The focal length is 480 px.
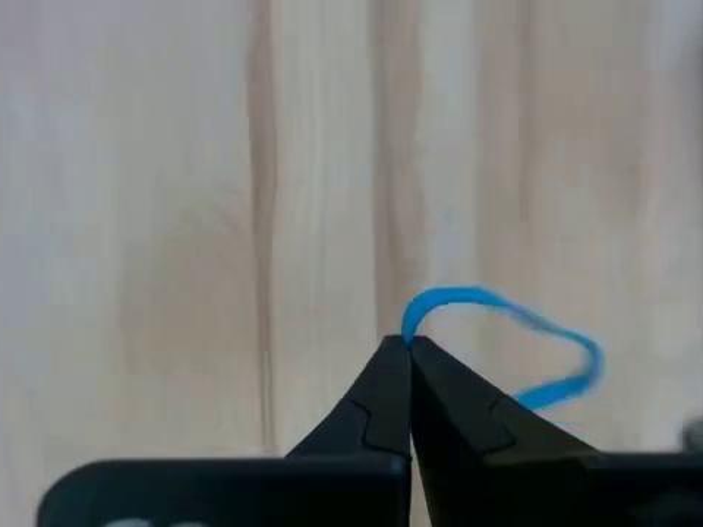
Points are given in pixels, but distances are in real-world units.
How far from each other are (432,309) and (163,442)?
0.113 meters

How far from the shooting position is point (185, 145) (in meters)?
0.167

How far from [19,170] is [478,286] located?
0.566 ft

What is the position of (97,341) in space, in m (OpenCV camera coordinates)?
(-0.086, 0.027, 0.161)

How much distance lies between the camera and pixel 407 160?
0.191 metres

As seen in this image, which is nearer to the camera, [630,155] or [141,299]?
[141,299]

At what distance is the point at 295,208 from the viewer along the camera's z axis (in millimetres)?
178

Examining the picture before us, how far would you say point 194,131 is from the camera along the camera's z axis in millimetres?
168

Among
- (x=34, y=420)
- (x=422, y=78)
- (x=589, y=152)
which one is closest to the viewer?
(x=34, y=420)

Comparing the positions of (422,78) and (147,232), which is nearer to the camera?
(147,232)

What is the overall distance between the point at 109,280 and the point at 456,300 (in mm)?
132

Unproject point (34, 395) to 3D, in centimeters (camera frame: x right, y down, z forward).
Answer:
(-10.5, 4.4, 15.7)

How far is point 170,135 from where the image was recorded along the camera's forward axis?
166 millimetres

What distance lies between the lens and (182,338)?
6.65 inches

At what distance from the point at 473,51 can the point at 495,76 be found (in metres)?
0.014

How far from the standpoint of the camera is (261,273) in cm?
17.6

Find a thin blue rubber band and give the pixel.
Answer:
(508, 340)

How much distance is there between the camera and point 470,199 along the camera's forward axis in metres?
0.199
